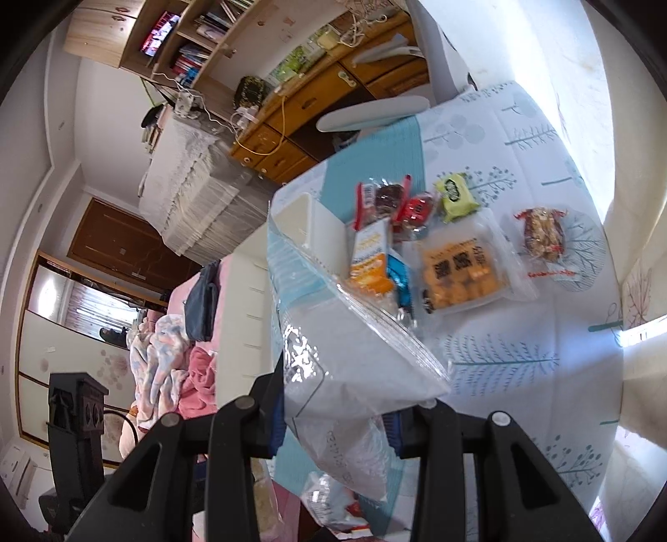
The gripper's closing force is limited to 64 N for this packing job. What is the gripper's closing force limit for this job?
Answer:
The closing force limit is 64 N.
quick q: the green candy at column 457, row 196 under 6 in from the cam? Reply YES or NO.
Answer:
NO
What's the spatial distance between the green candy at column 457, row 196 and the nut bar at column 542, row 236? Answer in inches.
Answer:
4.8 in
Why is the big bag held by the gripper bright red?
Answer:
The bag held by the gripper is actually white and clear, not bright red.
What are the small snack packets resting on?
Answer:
A patterned tablecloth
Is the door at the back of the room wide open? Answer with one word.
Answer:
No
If you measured from the camera, would pixel column 324, row 219 or the orange cracker bag at column 459, row 267 be closer?
Answer:
the orange cracker bag at column 459, row 267
Depth to the nut bar at column 542, row 236, please. Answer in inches.
Answer:
7.0 in
